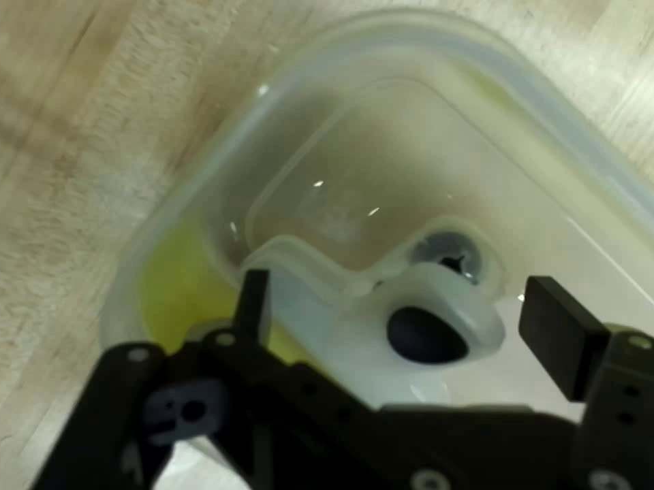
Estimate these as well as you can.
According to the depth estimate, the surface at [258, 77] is 6 inches from the camera.
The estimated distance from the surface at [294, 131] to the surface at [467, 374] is 5 inches.
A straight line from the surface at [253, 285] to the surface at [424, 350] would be 2 inches long.
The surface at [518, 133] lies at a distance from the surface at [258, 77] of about 4 inches.
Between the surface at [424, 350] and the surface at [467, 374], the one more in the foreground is the surface at [424, 350].
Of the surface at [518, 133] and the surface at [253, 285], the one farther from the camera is the surface at [518, 133].
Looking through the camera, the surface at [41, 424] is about 7 inches away.
